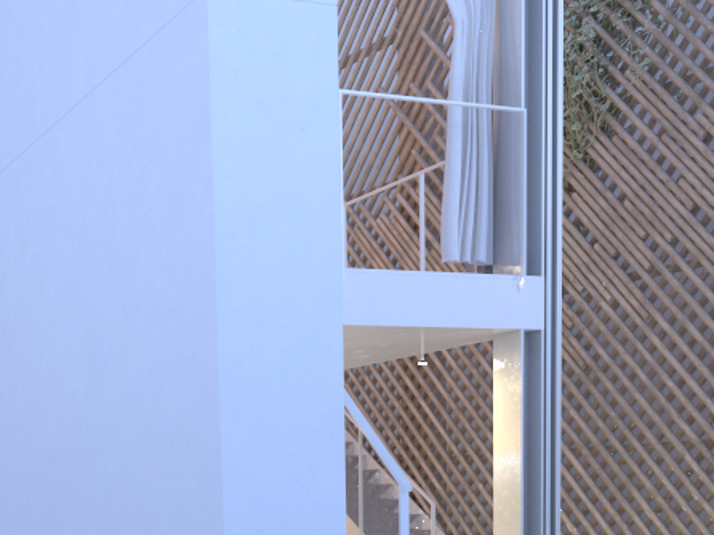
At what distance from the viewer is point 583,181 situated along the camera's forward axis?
6.78 meters

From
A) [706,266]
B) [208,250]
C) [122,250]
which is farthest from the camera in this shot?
[706,266]

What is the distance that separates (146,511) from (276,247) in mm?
458

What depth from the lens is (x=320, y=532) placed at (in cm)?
183

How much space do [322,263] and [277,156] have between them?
15 centimetres

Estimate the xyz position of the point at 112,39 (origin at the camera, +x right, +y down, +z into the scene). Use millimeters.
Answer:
(-374, -332, 2173)

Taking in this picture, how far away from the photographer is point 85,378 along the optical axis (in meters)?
2.26

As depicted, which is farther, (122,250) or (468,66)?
(468,66)

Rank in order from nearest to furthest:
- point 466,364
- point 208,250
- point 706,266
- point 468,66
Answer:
point 208,250 → point 468,66 → point 706,266 → point 466,364

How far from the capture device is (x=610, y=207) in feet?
21.8

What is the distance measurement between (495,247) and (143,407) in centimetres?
267

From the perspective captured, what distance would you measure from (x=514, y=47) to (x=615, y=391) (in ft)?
7.74

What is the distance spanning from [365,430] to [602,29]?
458 centimetres

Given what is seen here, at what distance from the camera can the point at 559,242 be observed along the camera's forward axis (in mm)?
4537

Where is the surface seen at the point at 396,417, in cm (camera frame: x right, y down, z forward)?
(24, 84, 778)

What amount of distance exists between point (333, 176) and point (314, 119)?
78mm

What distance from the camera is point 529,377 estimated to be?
4.49m

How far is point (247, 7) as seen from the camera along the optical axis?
1.90 meters

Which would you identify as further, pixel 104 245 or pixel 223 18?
pixel 104 245

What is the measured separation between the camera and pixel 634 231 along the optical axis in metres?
6.52

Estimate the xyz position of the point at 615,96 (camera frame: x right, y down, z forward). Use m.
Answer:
(1.15, -0.70, 6.69)

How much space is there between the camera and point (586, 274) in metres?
6.70

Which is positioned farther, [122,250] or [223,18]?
[122,250]
